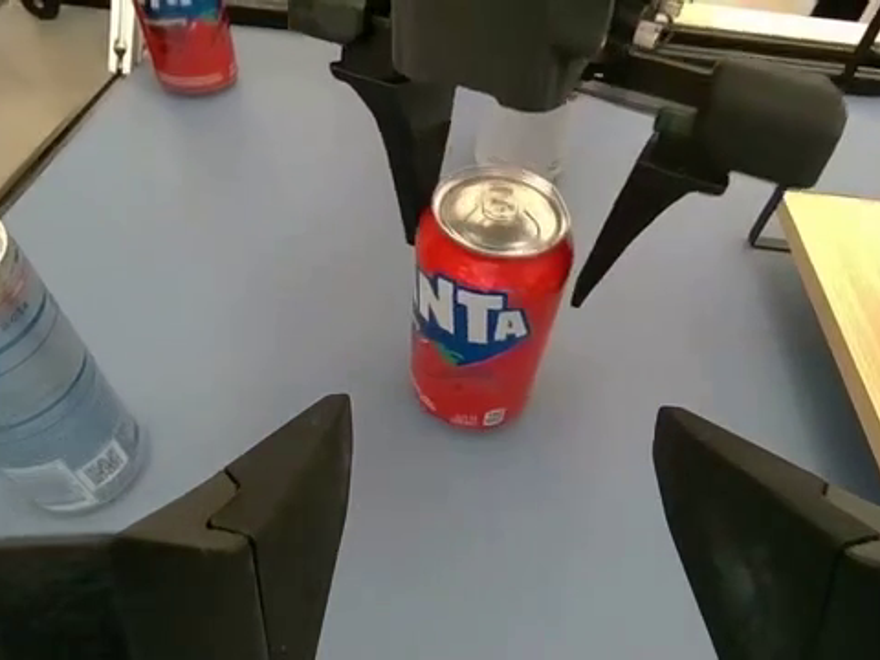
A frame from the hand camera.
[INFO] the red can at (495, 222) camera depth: 22.1 cm
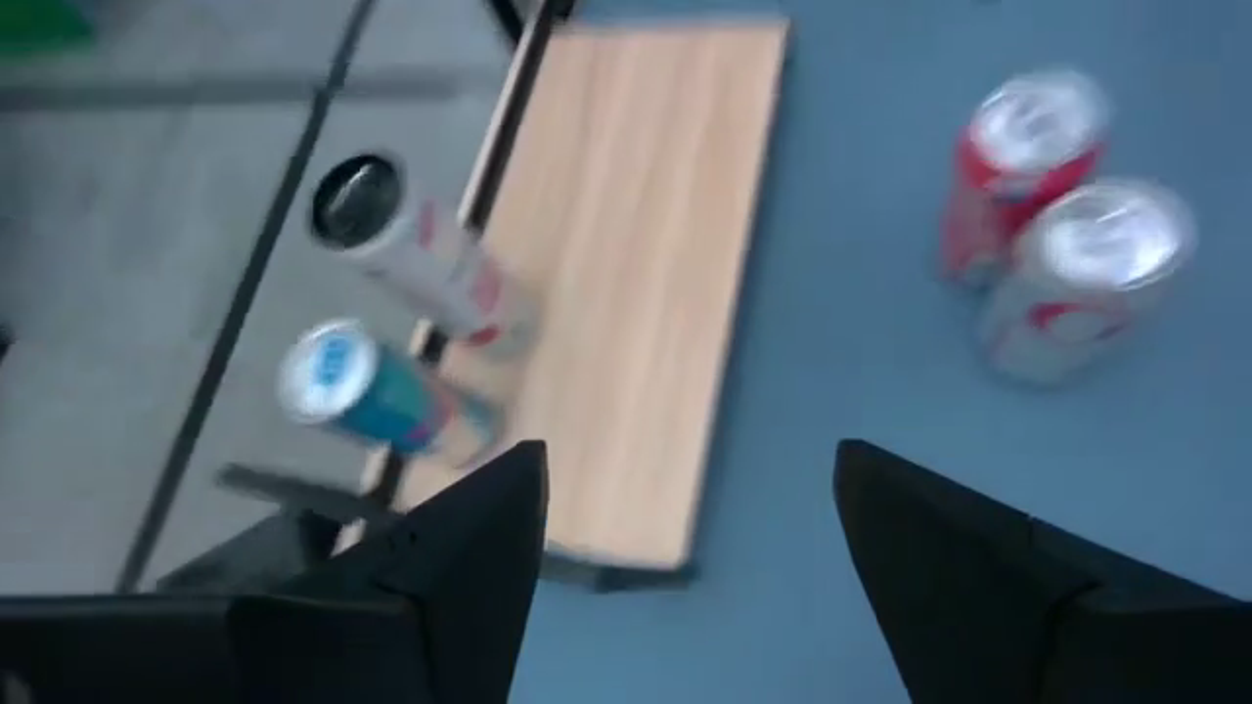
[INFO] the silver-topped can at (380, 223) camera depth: 30.3 cm
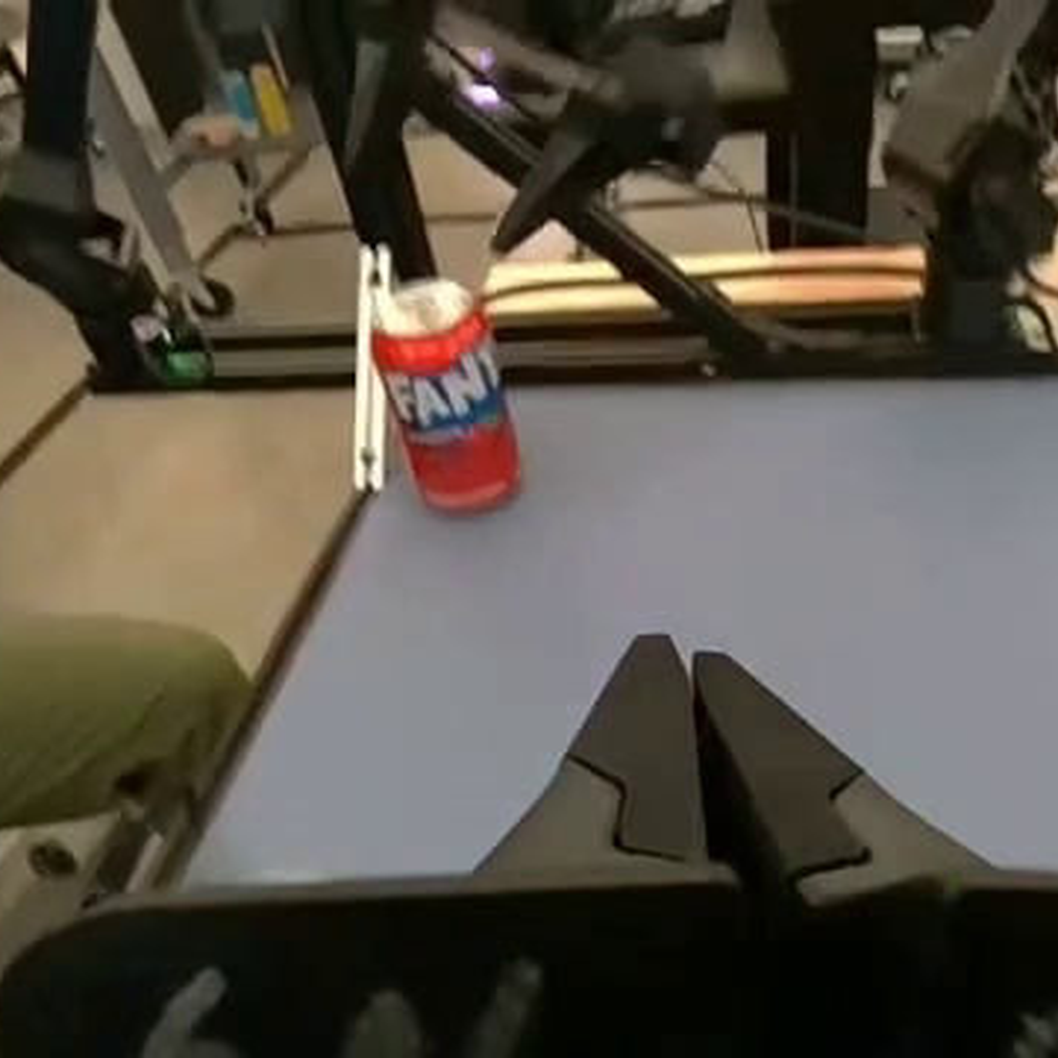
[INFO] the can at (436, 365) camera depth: 49.8 cm
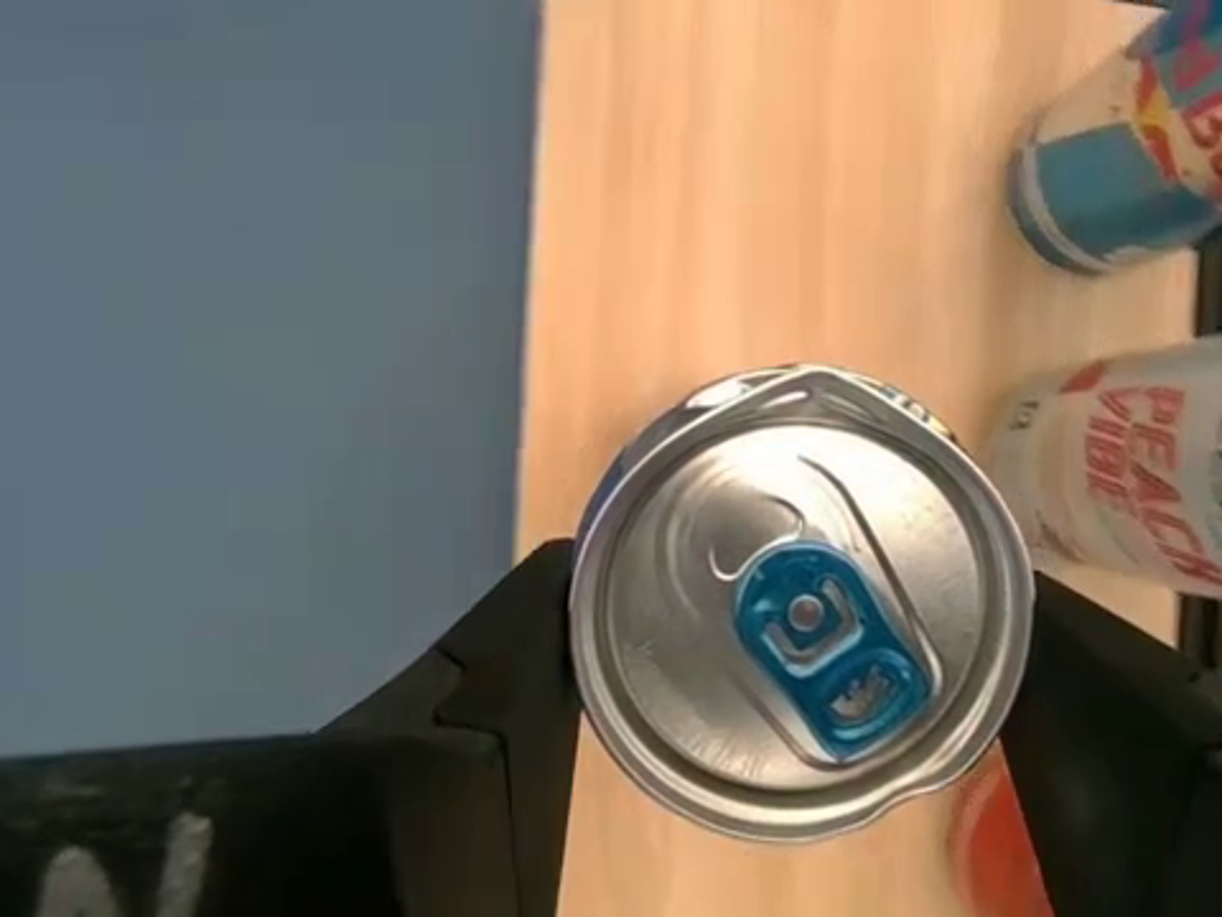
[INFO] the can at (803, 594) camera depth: 8.8 cm
